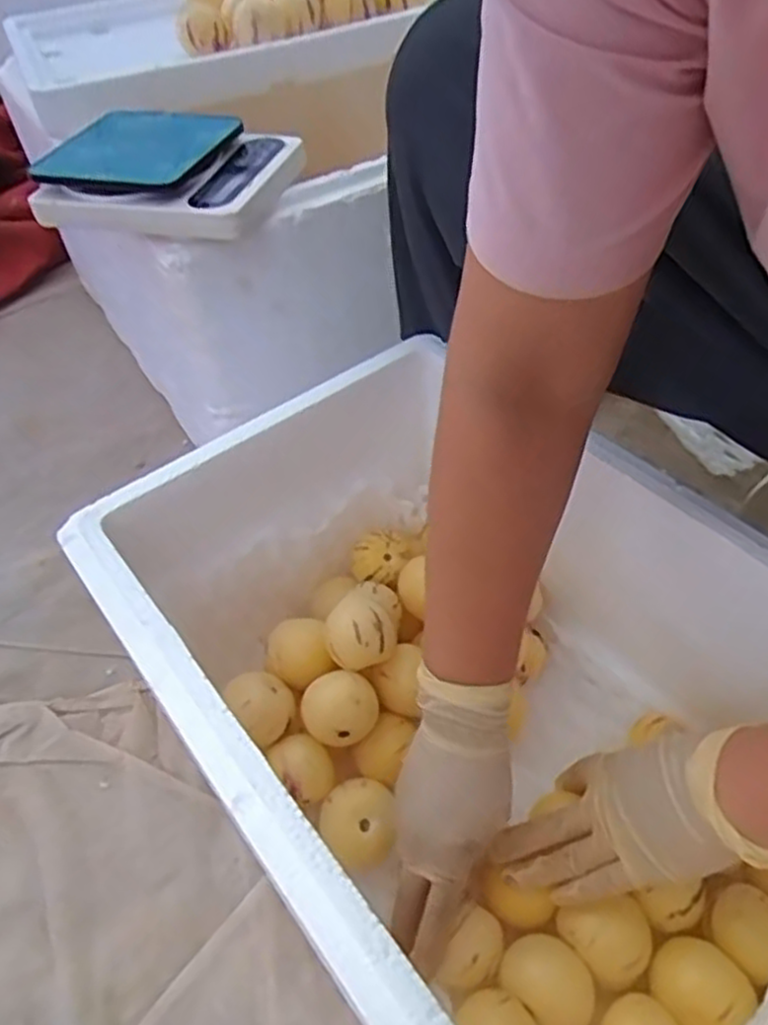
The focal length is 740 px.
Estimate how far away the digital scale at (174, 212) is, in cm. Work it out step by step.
Opposite edges: (37, 223), (305, 157)
Real size ≈ 21.3 cm
Apparent size = sqrt((305 - 37)^2 + (223 - 157)^2) = 276 px
Depth = focal length * real size / apparent size = 740 * 21.3 / 276 = 57.1 cm
